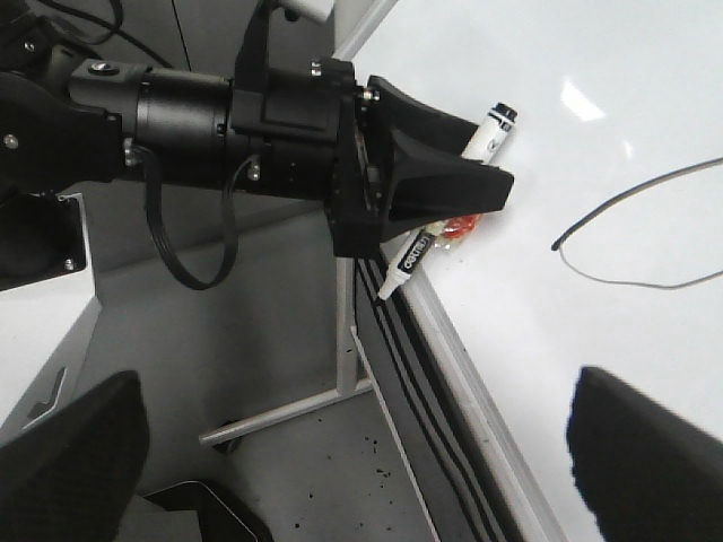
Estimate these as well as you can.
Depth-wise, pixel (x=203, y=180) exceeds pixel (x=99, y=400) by 17.0 centimeters.
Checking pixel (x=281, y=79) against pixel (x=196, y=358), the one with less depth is pixel (x=281, y=79).
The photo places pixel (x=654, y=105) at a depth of 26.3 centimeters.
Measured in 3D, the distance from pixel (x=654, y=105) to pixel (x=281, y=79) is 17.5 centimeters.
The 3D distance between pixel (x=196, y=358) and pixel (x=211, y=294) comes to 17.2 centimeters.
